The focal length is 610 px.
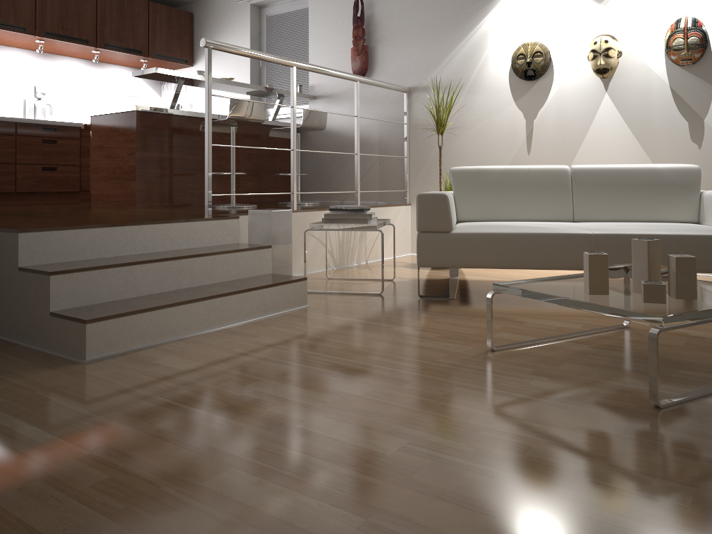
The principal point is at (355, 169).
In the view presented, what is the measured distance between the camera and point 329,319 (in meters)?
2.83

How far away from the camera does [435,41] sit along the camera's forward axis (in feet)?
17.5

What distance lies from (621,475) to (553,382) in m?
0.61

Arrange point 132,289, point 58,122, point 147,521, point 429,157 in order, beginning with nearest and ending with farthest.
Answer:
point 147,521 < point 132,289 < point 429,157 < point 58,122

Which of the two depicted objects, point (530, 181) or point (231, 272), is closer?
point (231, 272)

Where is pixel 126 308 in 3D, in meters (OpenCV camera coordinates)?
(-0.89, 0.54, 2.36)

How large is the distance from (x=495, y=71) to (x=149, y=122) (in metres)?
2.79

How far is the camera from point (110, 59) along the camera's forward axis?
6.79m

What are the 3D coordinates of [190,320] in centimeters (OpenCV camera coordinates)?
(-69, 63, 253)

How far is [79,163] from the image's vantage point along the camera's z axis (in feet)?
19.9

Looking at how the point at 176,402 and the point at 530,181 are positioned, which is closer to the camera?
the point at 176,402

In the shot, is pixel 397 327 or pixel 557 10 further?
pixel 557 10

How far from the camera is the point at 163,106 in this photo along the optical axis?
7479mm

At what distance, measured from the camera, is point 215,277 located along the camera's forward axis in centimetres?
297

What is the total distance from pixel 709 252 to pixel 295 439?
2.36 metres

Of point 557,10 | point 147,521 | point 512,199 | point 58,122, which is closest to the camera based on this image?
point 147,521

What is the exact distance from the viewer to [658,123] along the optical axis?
168 inches

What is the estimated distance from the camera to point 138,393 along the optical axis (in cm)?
184

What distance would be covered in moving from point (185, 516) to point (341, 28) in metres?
5.20

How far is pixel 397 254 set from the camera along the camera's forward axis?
5.24 metres

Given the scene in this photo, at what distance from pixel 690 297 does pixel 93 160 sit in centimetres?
445

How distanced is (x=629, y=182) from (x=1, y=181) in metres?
5.14

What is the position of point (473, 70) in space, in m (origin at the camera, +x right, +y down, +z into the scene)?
(0.99, -0.83, 5.10)
